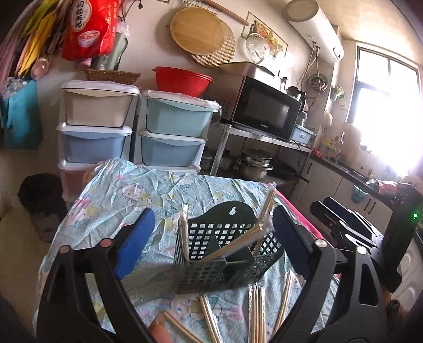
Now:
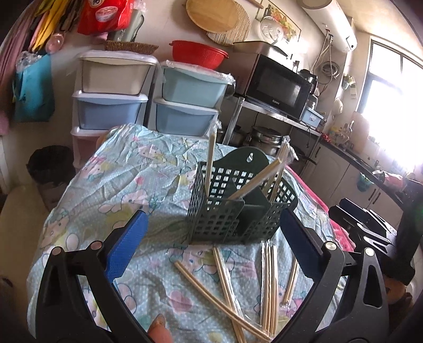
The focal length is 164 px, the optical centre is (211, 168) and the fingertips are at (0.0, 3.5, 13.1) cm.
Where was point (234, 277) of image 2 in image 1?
[222, 322]
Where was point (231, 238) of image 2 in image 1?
[218, 284]
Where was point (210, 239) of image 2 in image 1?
[197, 287]
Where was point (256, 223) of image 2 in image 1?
[241, 272]
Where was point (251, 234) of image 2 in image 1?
[238, 279]
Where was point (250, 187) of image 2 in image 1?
[231, 249]
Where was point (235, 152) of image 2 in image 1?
[217, 207]
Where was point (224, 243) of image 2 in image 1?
[211, 290]
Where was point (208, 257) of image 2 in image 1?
[196, 305]
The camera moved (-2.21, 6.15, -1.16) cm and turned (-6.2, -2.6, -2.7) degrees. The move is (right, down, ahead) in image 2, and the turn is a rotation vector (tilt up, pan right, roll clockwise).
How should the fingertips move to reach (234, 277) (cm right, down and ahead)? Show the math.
Match in image 1: (222, 322)
Lens distortion: too large to triangulate
Depth ≈ 21.6 cm
Right of the camera ≈ 3.7 cm
Down from the camera ≈ 17.4 cm
Offset = (right, down, depth) − fingertips = (3.7, 17.4, 21.6) − (0.0, 3.5, 13.1) = (3.7, 13.9, 8.5) cm
Is that point where the fingertips would close? no
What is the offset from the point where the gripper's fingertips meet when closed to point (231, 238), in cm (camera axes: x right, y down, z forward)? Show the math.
Match in image 1: (218, 284)
Lens distortion: too large to triangulate
Depth ≈ 27.3 cm
Right of the camera ≈ 3.6 cm
Down from the camera ≈ 12.6 cm
Offset = (right, down, depth) − fingertips = (3.6, 12.6, 27.3) − (0.0, 3.5, 13.1) = (3.6, 9.1, 14.2) cm
Is that point where the fingertips would close? no
